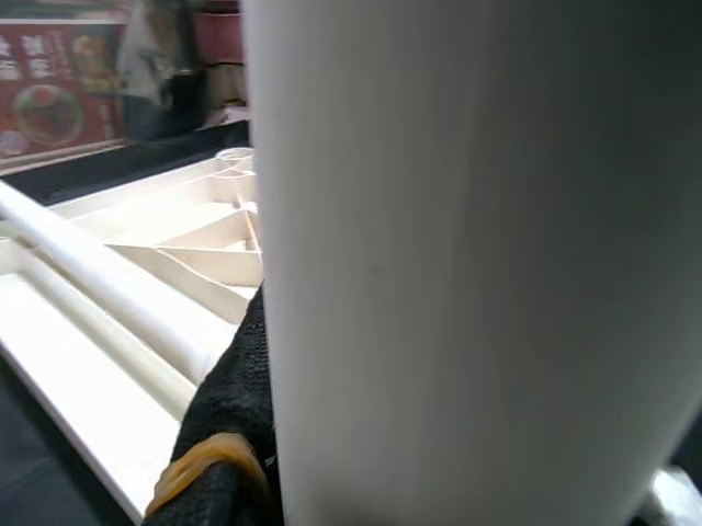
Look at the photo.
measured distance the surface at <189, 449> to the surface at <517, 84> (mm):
61
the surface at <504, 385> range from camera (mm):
54
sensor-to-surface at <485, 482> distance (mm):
61
